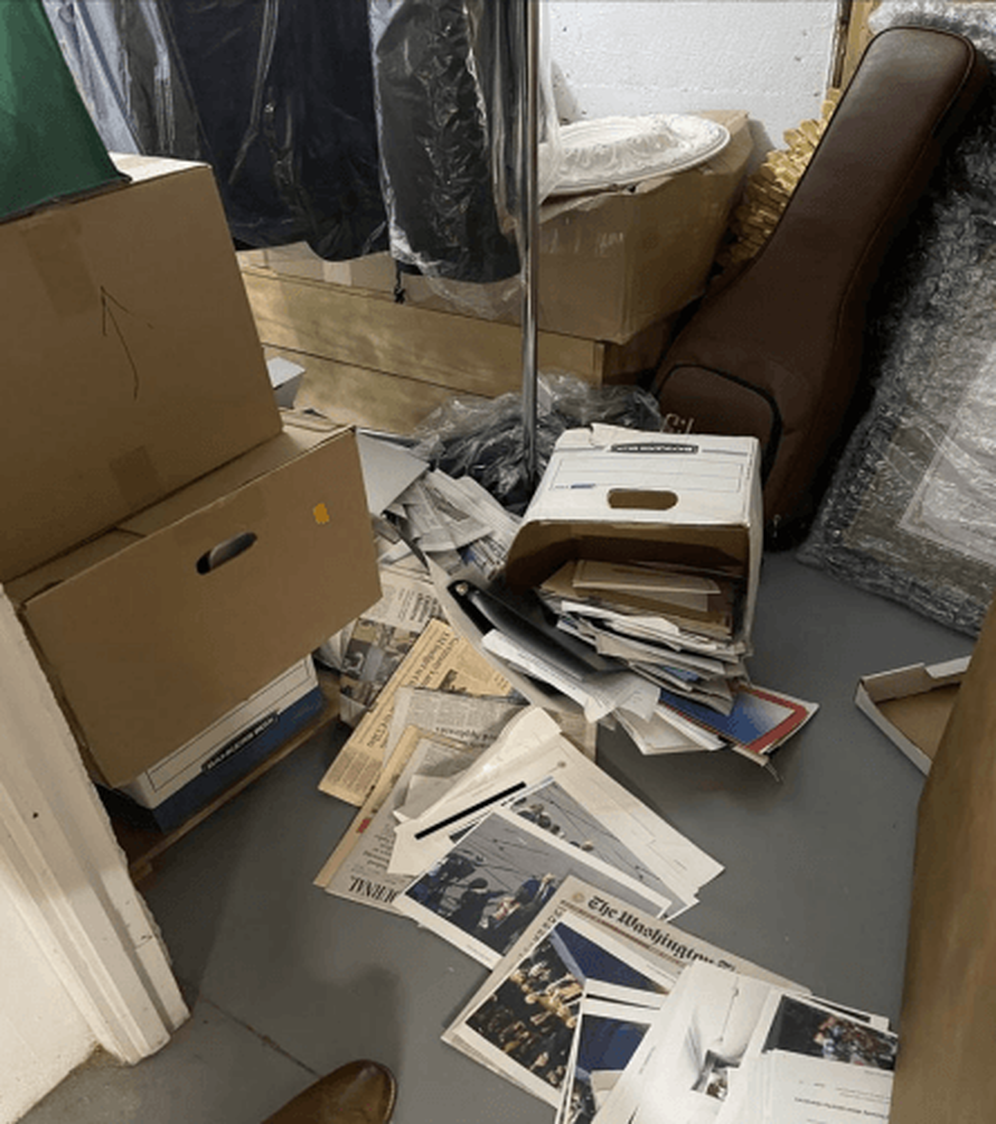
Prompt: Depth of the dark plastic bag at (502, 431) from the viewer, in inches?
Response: About 83.7 inches.

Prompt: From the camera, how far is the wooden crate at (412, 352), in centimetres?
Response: It's roughly 226.1 centimetres from the lens.

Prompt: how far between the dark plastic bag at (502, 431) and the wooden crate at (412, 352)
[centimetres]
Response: It comes to 25.3 centimetres.

